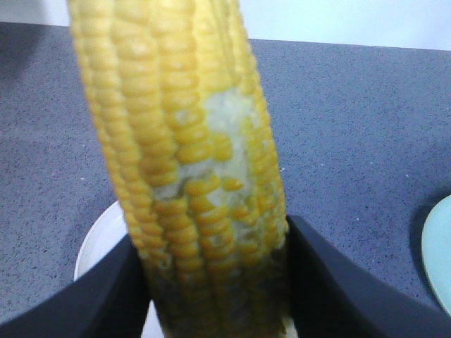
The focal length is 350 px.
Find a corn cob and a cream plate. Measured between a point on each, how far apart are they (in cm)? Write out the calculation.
Corn cob: at (171, 80), depth ≈ 7.4 cm
Cream plate: at (435, 241), depth ≈ 40.3 cm
Offset across the image ≈ 28.6 cm
Depth offset = 40.3 - 7.4 = 32.9 cm
Total distance = √(offset across the image² + depth offset²) = √(28.6² + 32.9²) = 43.6 cm
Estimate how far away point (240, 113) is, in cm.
8.2
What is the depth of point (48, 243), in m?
0.402
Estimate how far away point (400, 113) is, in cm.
53.4
